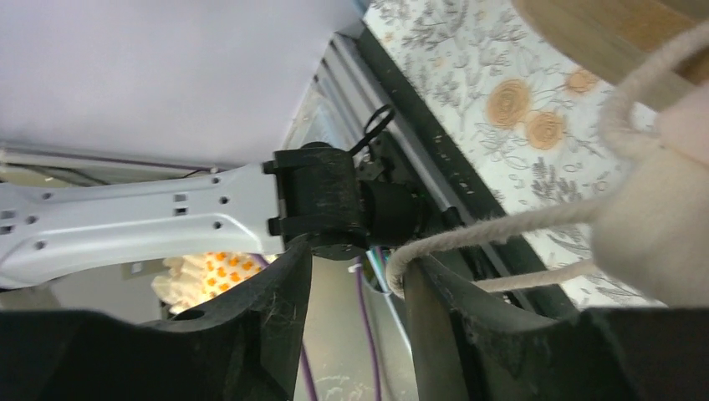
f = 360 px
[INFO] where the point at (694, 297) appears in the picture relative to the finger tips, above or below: below
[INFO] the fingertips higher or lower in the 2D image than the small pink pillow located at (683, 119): lower
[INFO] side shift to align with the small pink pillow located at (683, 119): 6.0 cm right
